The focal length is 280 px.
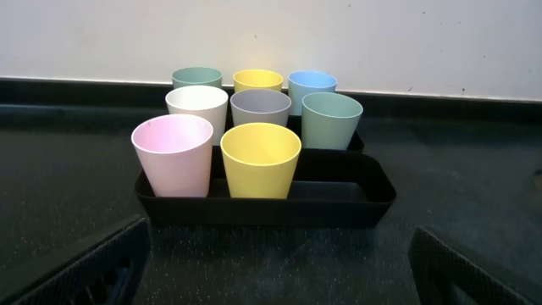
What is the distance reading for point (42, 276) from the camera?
61mm

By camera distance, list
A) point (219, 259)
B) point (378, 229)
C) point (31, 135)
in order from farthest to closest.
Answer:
point (31, 135)
point (378, 229)
point (219, 259)

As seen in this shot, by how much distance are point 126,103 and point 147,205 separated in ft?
0.971

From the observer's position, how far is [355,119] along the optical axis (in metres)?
0.314

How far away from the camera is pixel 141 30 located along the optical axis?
42.8 cm

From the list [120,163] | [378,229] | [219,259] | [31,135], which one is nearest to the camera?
[219,259]

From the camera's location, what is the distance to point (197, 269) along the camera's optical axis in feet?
0.787

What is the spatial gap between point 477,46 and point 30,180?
68.0 centimetres

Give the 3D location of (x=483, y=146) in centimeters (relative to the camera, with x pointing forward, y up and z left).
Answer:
(44.7, 1.0, -36.0)

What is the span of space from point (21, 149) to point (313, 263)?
416mm

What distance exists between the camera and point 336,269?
247 mm

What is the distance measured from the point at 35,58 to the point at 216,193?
1.322ft

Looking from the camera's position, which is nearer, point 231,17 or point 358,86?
point 231,17

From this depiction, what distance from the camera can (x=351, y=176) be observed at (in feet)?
1.104

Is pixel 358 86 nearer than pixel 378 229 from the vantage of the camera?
No

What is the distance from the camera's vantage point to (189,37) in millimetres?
431

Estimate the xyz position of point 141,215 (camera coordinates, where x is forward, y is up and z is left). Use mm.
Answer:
(290, -66, 132)

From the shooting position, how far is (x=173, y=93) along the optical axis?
0.350 m

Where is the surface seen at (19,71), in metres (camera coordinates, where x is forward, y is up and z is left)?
(0.461, 0.138, 0.417)

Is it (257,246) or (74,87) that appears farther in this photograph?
(74,87)

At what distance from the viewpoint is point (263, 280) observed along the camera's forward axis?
23.5cm

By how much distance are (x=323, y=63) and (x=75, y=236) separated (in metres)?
0.410

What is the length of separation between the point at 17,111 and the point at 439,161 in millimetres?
688
